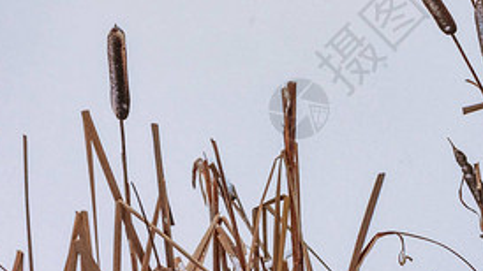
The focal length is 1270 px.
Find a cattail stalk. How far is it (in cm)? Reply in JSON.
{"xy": [120, 92], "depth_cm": 115.5}
